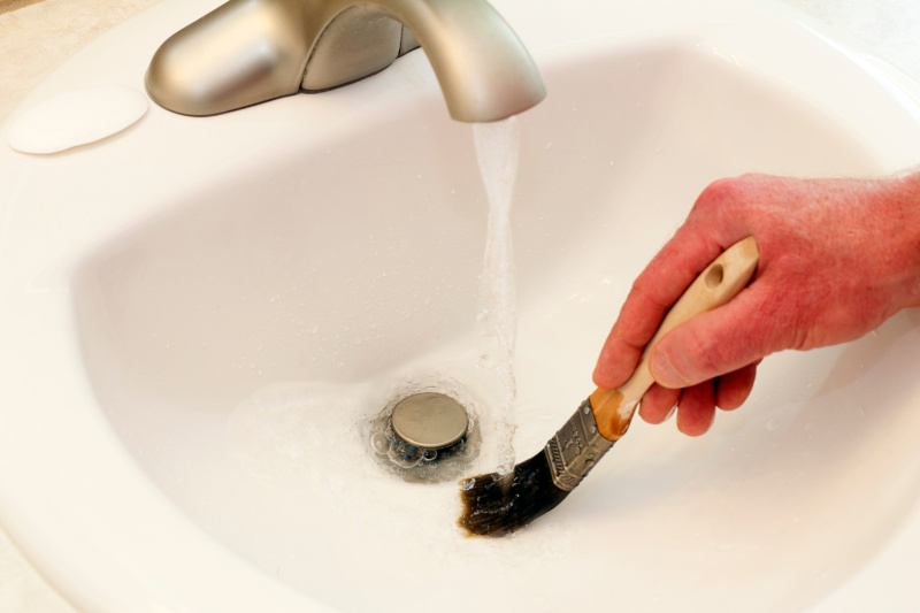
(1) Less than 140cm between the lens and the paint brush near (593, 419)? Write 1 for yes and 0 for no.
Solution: 1
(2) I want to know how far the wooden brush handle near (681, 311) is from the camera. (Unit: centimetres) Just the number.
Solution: 62.2
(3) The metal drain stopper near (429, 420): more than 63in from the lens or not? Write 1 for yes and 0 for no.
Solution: 0
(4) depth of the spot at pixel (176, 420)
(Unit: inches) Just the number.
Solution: 25.7
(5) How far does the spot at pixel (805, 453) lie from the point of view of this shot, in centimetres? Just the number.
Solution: 64.8
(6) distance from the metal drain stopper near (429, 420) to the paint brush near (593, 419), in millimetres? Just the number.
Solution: 107
